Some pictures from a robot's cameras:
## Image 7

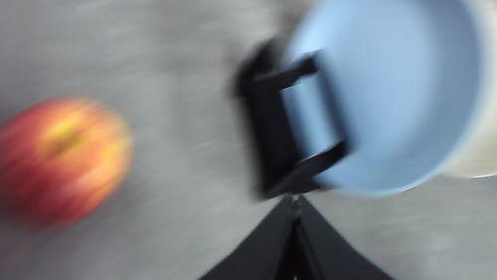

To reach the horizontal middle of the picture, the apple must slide right.
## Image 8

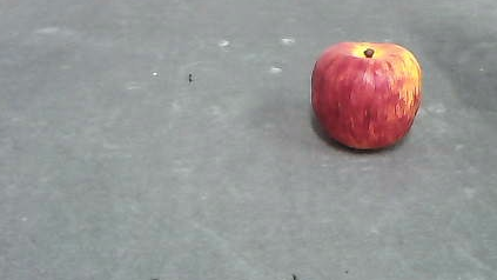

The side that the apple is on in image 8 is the right.
